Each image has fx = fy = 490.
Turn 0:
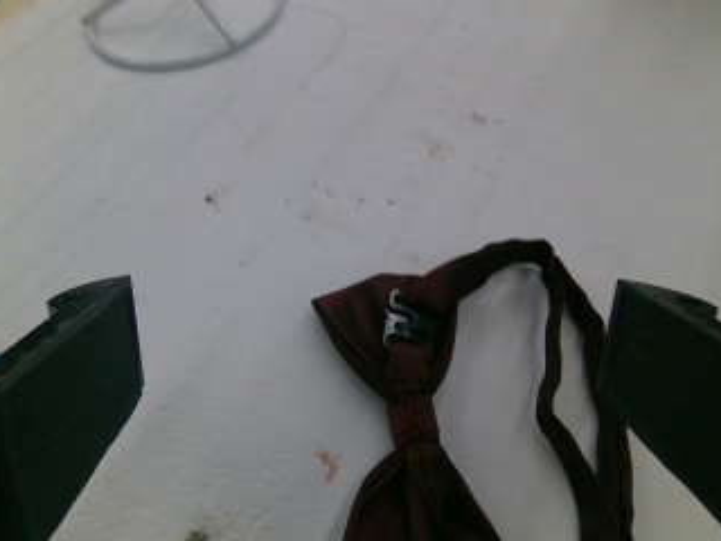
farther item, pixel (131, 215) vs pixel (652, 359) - Pixel (131, 215)
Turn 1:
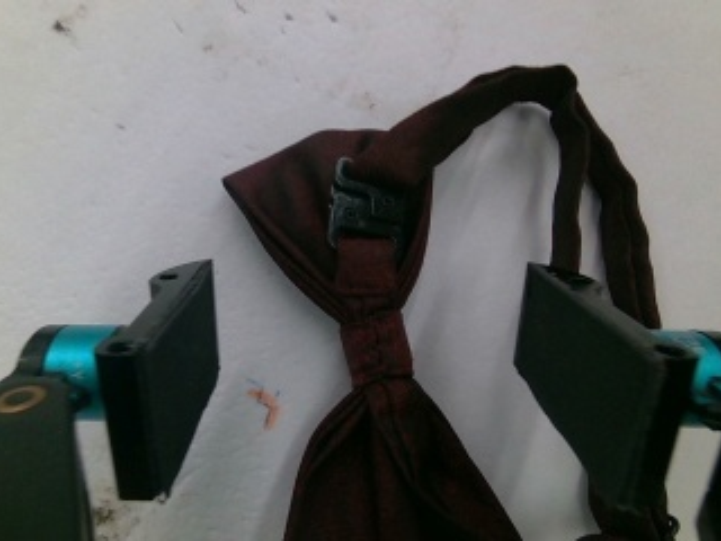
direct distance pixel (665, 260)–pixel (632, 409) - 8.9 cm
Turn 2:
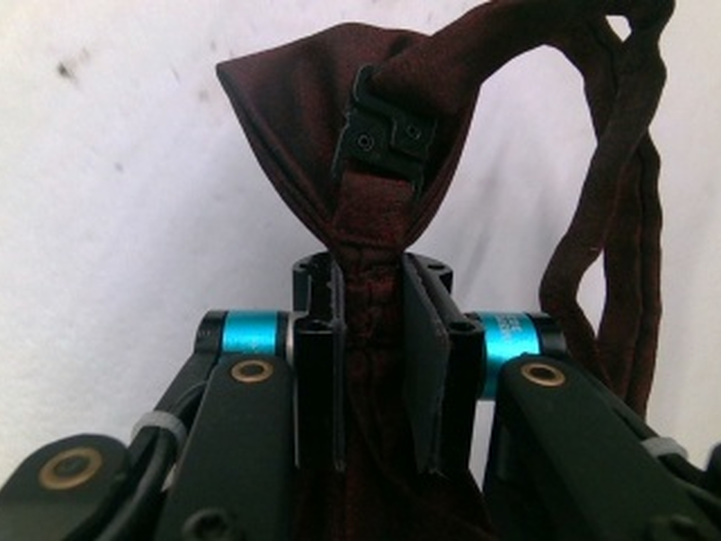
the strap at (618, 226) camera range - 12.8 cm
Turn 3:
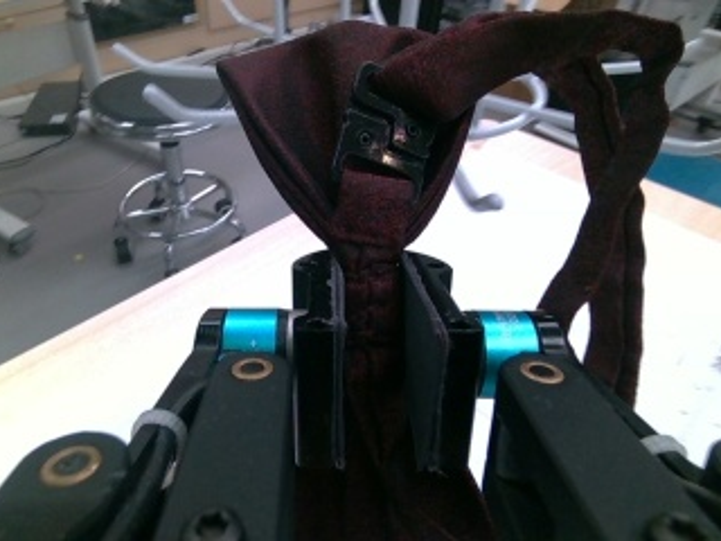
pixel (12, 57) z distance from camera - 143.6 cm
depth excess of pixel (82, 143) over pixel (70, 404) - 154.8 cm
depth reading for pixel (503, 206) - 50.4 cm
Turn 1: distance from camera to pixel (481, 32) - 15.7 cm
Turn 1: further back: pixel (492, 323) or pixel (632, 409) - Pixel (492, 323)
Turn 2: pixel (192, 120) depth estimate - 16.0 cm
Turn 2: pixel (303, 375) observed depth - 7.9 cm
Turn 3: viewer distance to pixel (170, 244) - 138.3 cm
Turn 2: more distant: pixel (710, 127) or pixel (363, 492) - Pixel (710, 127)
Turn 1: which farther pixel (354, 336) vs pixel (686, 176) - Pixel (686, 176)
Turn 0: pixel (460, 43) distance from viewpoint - 30.4 cm
